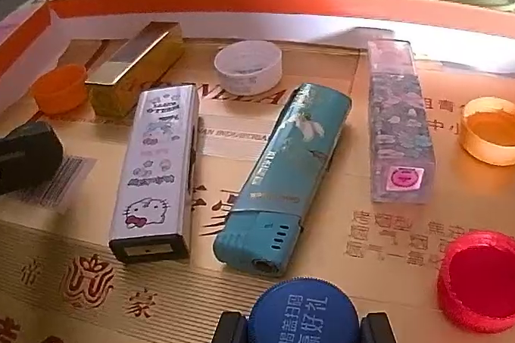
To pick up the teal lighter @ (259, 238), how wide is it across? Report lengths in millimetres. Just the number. 22
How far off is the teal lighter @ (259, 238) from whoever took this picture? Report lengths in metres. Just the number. 0.137
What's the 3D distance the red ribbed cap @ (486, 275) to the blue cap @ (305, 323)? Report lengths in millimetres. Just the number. 55
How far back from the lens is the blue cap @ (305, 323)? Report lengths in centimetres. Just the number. 11.8
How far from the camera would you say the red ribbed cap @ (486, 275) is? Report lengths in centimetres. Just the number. 12.9
